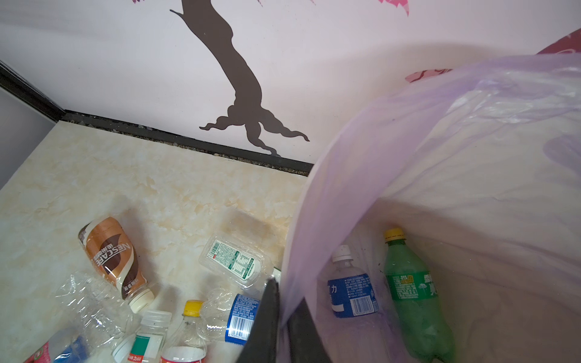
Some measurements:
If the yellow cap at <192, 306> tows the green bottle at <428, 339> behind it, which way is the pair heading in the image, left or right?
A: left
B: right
A: left
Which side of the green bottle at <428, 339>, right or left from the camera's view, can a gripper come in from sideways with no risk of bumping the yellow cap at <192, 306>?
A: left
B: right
B: right
